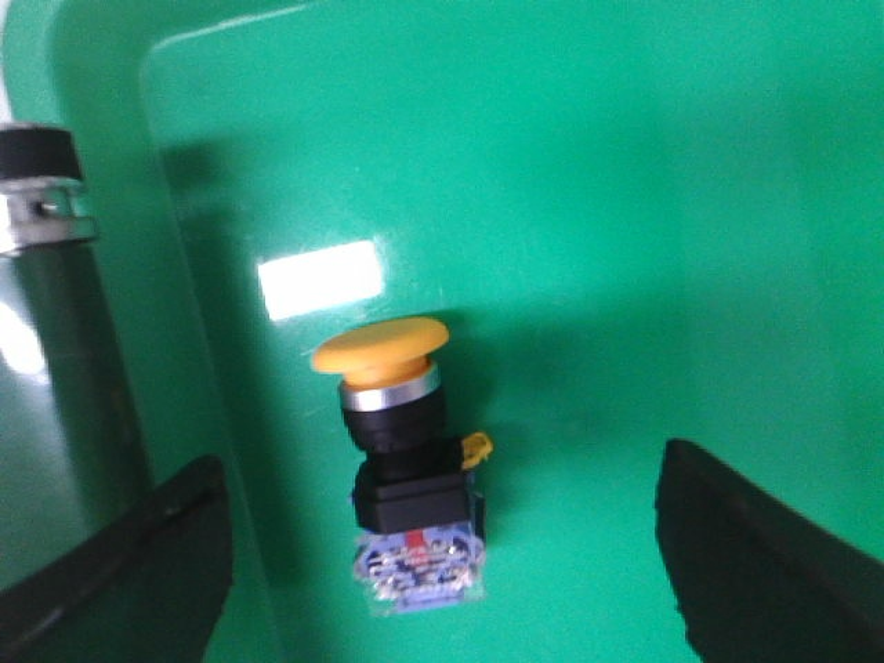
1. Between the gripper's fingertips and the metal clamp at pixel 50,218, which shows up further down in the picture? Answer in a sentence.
The gripper's fingertips are further down in the picture.
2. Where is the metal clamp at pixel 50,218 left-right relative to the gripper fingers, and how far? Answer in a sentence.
Lining my fingers up with the metal clamp at pixel 50,218 takes a sideways move of 8.5cm to the left.
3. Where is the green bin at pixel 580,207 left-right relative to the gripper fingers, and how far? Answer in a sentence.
Lining my fingers up with the green bin at pixel 580,207 takes a sideways move of 3.9cm to the right.
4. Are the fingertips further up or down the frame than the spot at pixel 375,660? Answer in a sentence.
The fingertips are further up in the frame.
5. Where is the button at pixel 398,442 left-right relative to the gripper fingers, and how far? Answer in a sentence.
Lining my fingers up with the button at pixel 398,442 takes a sideways move of 1.4cm to the left.
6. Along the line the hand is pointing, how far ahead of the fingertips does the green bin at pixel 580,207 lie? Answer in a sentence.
The fingertips would draw even with the green bin at pixel 580,207 after a forward move of 10.4cm.
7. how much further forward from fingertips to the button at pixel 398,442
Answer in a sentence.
To be level with the button at pixel 398,442, the gripper must still advance 6.0cm.
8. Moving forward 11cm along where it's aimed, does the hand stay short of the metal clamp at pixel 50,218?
no
